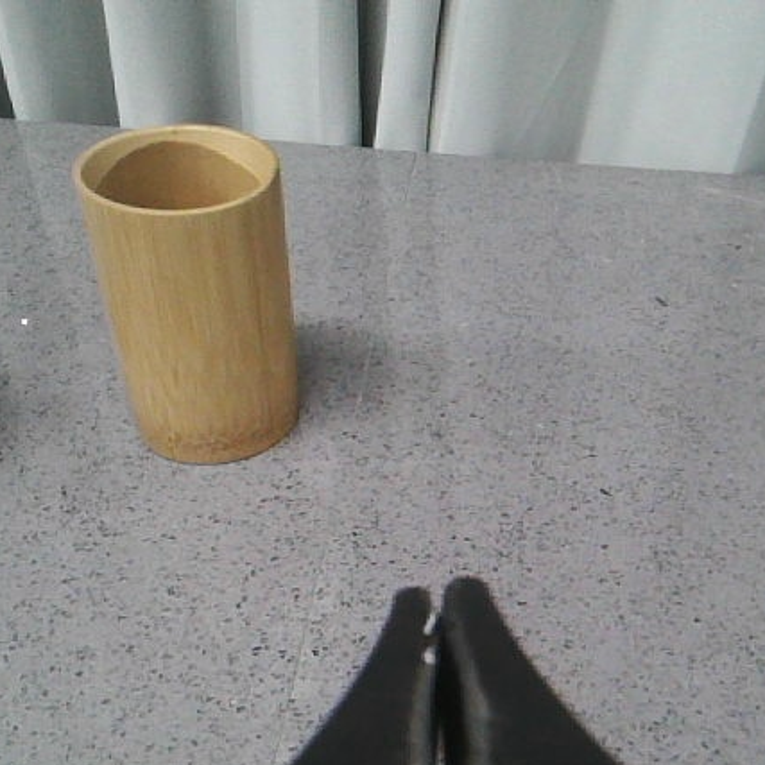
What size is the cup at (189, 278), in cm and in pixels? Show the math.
Actual size ≈ 14.7 cm
Opposite edges: (170, 126), (212, 462)
Apparent size = sqrt((212 - 170)^2 + (462 - 126)^2) = 339 px
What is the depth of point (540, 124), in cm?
69.4
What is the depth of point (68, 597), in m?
0.35
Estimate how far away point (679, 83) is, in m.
0.66
